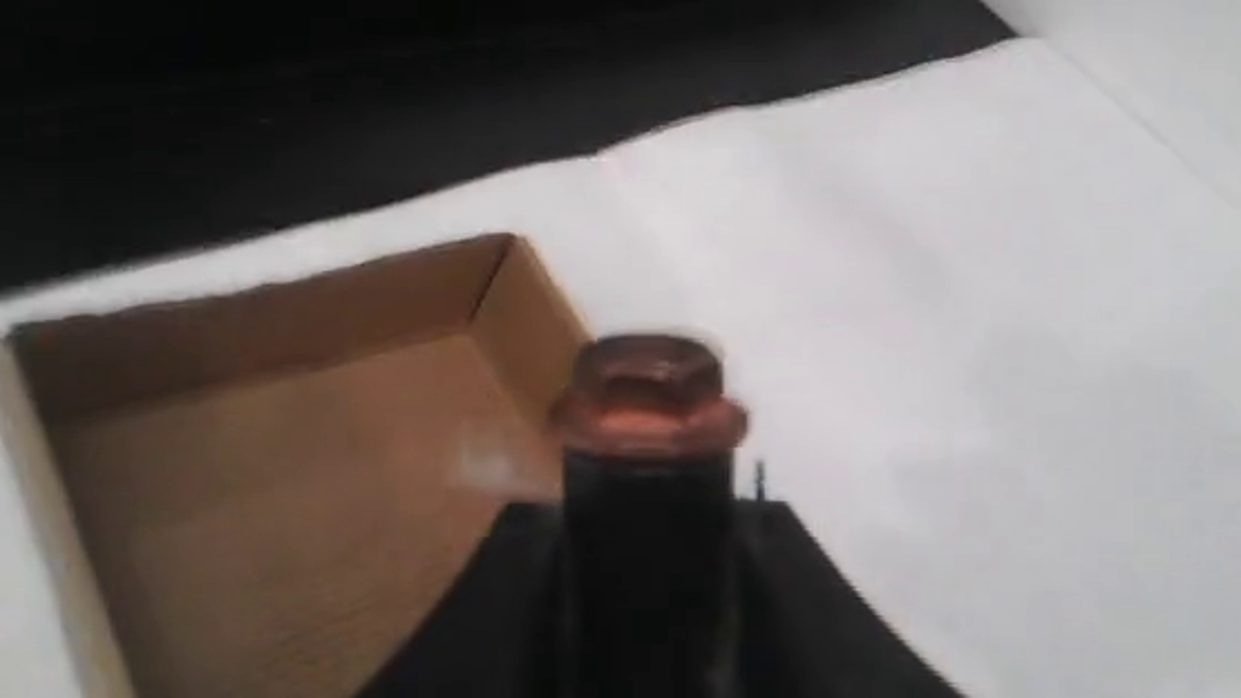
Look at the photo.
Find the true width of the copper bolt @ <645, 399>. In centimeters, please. 1.5
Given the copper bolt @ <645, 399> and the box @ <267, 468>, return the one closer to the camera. copper bolt
